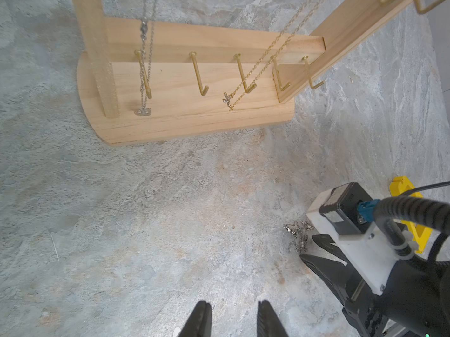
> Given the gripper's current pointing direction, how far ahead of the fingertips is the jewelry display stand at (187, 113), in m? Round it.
0.18 metres.
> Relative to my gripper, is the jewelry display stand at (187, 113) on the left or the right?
Left.
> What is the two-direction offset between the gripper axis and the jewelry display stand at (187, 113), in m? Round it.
Left 0.05 metres and up 0.05 metres.
